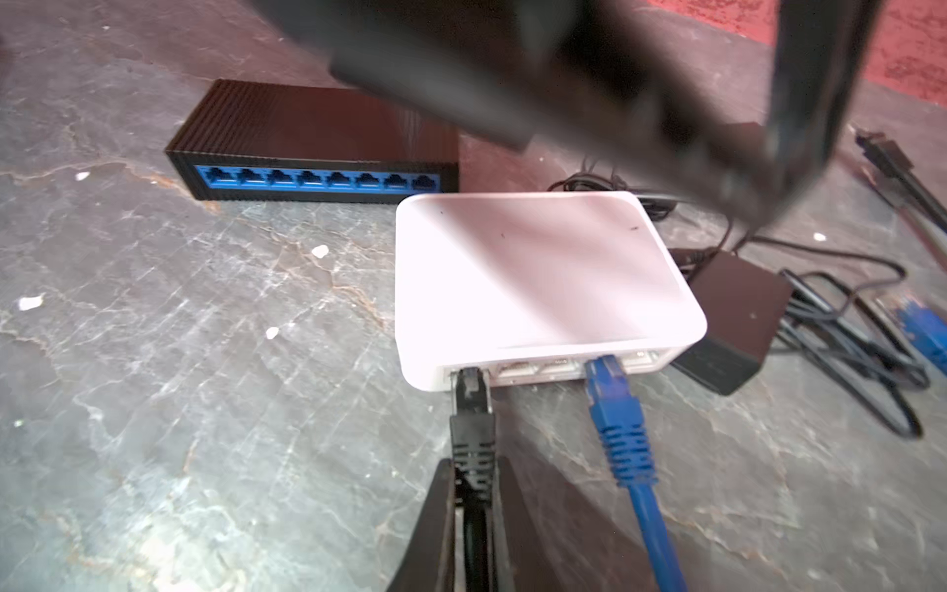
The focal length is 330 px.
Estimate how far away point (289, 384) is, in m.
0.129
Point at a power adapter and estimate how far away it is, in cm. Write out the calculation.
Pixel: (741, 294)
Endpoints: (700, 383), (751, 264)
Span in pixels = sqrt((751 - 700)^2 + (383 - 264)^2) = 129 px
Actual span: about 5.3 cm
Distance from the camera = focal length * actual span / span in pixels = 330 * 5.3 / 129 = 13.6 cm
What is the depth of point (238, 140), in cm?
16.6
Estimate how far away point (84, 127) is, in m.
0.203
